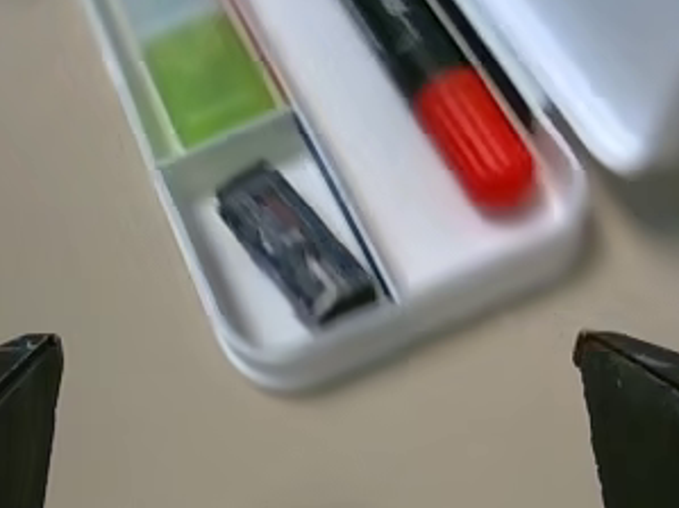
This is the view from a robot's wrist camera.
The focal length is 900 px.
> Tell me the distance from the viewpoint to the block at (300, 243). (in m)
0.199
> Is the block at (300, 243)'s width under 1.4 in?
Yes
